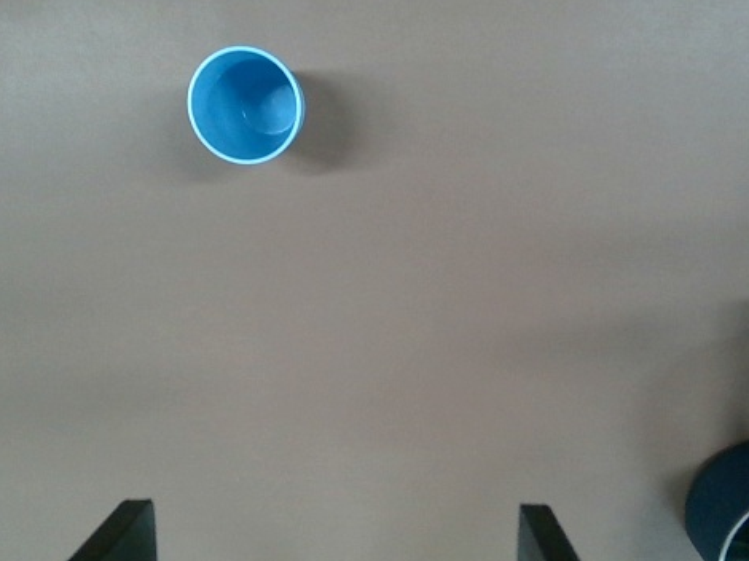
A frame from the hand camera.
Question: wrist camera vertical offset from the gripper axis to the bright cup at (246, 99)
Answer: Up 0.182 m

Question: how far do the fingers have to go forward to get to the bright cup at (246, 99)
Answer: 0.383 m

Question: Find the left/right offset of the bright cup at (246, 99) relative to the tips of the gripper.
Answer: Left 0.102 m

